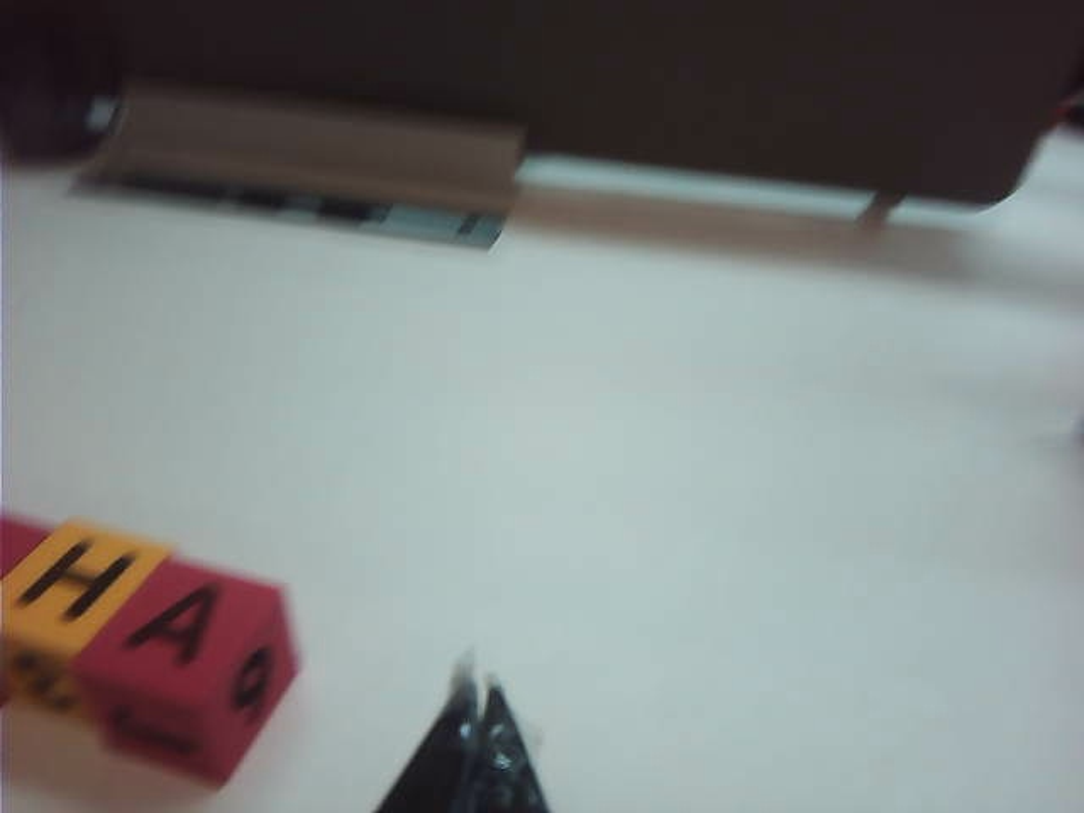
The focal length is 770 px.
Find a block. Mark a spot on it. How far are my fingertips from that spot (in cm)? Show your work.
Where the fingertips would meet: pixel (479, 704), depth: about 9.6 cm
Block: pixel (190, 668), depth: about 25.7 cm
Ahead = object depth - fingertip depth = 25.7 - 9.6 = 16.1 cm
Right of the fingertips: about -11.1 cm
Down from the fingertips: about 5.1 cm
Straight-line distance = sqrt(ahead^2 + right^2 + down^2) = sqrt(16.1^2 + (-11.1)^2 + 5.1^2) = 20.2 cm
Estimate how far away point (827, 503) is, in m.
0.411
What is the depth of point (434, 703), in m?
0.308
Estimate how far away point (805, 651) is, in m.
0.339
